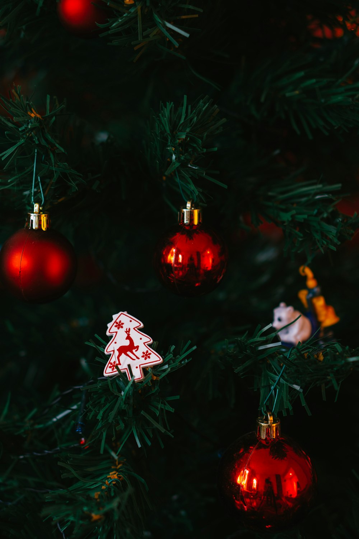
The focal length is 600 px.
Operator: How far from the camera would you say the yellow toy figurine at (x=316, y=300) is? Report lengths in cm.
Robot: 48.1cm.
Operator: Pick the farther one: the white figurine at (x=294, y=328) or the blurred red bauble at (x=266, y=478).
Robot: The white figurine.
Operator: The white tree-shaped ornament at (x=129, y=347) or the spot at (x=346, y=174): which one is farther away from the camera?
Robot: The spot at (x=346, y=174).
